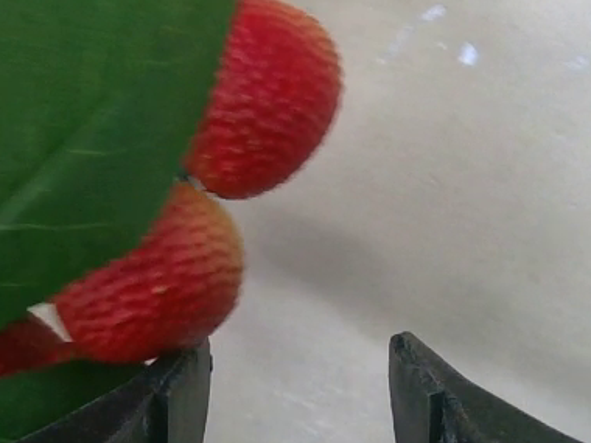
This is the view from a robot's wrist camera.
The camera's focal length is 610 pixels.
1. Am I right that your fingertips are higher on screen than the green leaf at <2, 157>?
no
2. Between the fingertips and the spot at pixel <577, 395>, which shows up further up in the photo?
the fingertips
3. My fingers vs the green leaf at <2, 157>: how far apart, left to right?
39 millimeters left
